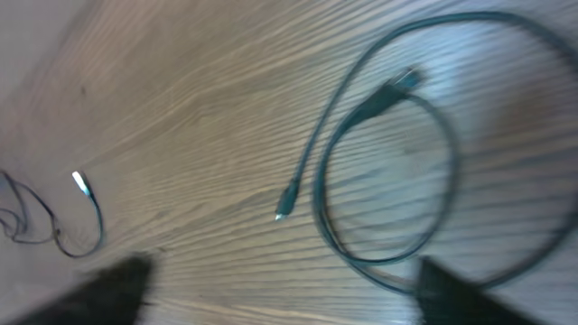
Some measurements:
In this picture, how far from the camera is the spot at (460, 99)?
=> roughly 0.169 metres
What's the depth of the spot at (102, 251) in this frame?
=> roughly 0.471 metres
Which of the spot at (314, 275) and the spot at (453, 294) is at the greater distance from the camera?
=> the spot at (314, 275)
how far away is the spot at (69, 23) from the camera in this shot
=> roughly 0.362 metres
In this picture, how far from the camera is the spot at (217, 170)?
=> roughly 0.287 metres
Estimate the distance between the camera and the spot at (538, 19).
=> roughly 0.144 metres
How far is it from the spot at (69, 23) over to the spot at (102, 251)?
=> roughly 0.338 metres
